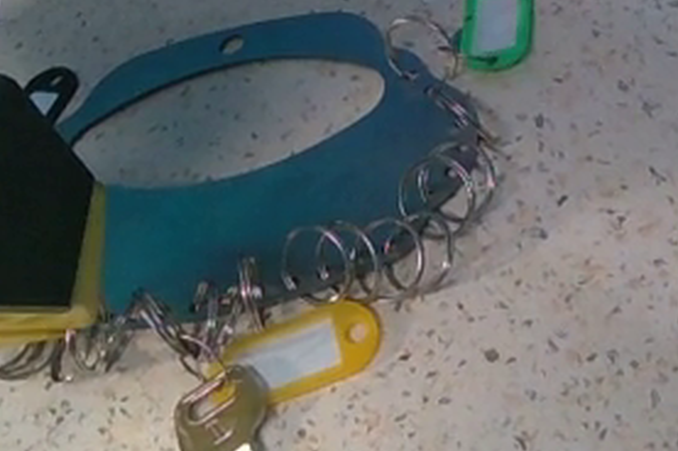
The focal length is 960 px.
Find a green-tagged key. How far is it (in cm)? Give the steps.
Location: (495, 30)
Opposite edges: (467, 16), (533, 20)
Size in the image = √((533 − 467)² + (20 − 16)²) = 66 px
Physical size ≈ 2.2 cm
Distance from the camera = focal length × physical size / size in the image = 960 × 2.2 / 66 = 32.0 cm
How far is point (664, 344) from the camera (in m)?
0.231
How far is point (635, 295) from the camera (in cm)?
24.1
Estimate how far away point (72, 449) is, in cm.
25.7
